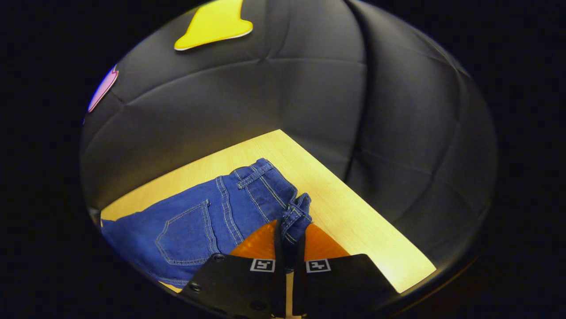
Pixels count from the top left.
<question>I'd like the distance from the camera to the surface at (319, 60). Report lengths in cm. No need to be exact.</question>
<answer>I'd say 21 centimetres.</answer>
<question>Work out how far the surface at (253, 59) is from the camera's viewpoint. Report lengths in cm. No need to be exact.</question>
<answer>17 centimetres.</answer>
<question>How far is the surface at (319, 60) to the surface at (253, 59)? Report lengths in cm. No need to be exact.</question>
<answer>About 14 centimetres apart.</answer>
